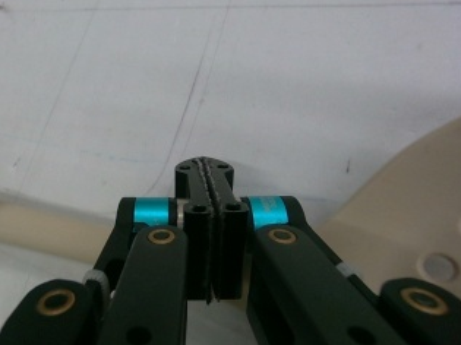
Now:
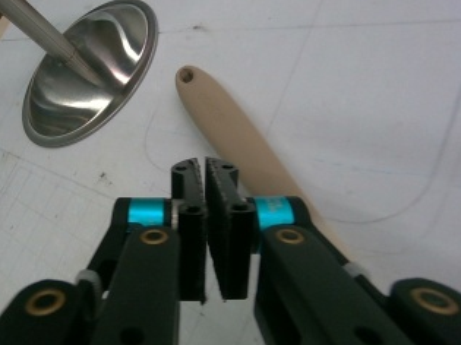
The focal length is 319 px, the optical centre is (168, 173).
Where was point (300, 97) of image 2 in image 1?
[77, 84]
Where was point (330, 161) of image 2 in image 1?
[93, 151]
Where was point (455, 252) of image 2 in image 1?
hidden
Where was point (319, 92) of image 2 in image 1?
[93, 80]
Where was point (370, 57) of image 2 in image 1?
[136, 42]
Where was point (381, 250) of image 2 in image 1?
hidden
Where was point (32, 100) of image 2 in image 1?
out of view
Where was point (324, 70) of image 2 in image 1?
[99, 56]
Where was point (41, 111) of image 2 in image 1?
out of view
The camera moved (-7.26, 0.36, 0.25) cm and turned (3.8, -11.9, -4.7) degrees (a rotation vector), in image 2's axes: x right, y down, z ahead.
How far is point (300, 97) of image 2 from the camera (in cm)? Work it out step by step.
In image 1: (77, 84)
Lens distortion: small
Corrected for the turn = (77, 84) rotated by (-3.8, 11.9, 4.7) degrees = (153, 105)
Disparity in x = 153 − 300 = -147 px
Pixels from centre = 153 − 168 = -15 px
Depth = (focal length × move right − pixels from centre × move ahead) ÷ disparity = (319 × (-7.26) − (-15) × 0.25) ÷ (-147) = (-2315.94 − (-3.75)) ÷ (-147) = -2312.19 ÷ (-147) = 15.7 cm
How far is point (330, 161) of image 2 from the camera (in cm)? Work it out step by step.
In image 1: (93, 151)
Lens distortion: small
Corrected for the turn = (93, 151) rotated by (-3.8, 11.9, 4.7) degrees = (162, 169)
Disparity in x = 162 − 330 = -168 px
Pixels from centre = 162 − 168 = -6 px
Depth = (focal length × move right − pixels from centre × move ahead) ÷ disparity = (319 × (-7.26) − (-6) × 0.25) ÷ (-168) = (-2315.94 − (-1.5)) ÷ (-168) = -2314.44 ÷ (-168) = 13.8 cm
